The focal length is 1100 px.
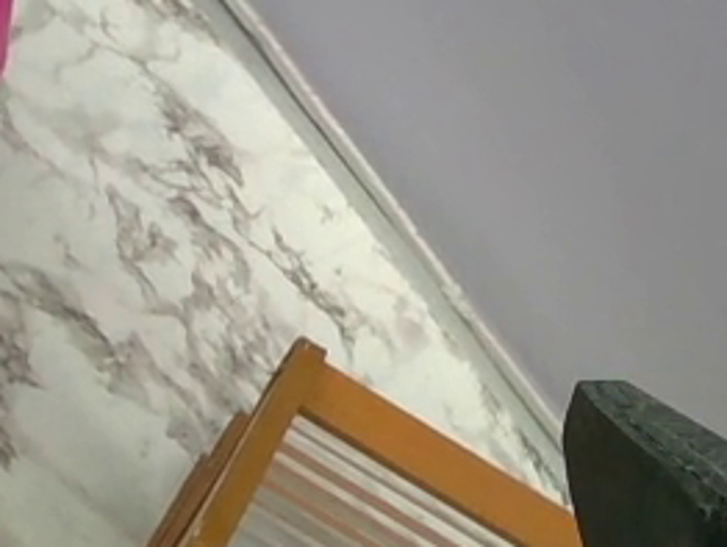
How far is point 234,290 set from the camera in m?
0.755

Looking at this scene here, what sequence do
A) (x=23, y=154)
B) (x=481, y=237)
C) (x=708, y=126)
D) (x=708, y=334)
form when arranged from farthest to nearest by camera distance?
(x=481, y=237) → (x=23, y=154) → (x=708, y=334) → (x=708, y=126)

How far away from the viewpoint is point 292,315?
76.3 centimetres

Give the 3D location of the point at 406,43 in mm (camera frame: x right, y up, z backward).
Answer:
(30, 168, -798)

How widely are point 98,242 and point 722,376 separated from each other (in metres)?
0.416

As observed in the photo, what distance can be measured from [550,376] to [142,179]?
0.329 metres

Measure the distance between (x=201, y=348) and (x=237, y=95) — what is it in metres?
0.231

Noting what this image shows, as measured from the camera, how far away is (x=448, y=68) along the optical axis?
0.777 meters

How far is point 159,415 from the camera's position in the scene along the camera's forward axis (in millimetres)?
682

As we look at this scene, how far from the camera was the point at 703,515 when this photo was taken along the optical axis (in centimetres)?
10.4

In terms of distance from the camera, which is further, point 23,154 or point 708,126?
point 23,154

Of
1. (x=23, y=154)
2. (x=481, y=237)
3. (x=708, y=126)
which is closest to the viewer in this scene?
(x=708, y=126)

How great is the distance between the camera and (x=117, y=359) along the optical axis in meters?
0.692

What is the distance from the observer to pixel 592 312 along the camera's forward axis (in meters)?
0.760

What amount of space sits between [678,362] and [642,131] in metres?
0.155

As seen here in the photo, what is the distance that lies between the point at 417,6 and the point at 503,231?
17.2 cm

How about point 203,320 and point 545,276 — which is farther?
point 545,276

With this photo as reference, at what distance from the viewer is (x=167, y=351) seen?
2.325 feet

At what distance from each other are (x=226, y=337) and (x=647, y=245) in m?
0.281

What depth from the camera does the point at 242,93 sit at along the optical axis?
2.810 ft

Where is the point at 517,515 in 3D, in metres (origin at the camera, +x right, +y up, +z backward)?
(0.054, -0.085, -0.391)

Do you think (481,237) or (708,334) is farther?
(481,237)

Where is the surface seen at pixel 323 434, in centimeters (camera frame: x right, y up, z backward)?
(-1.5, -5.7, -38.8)
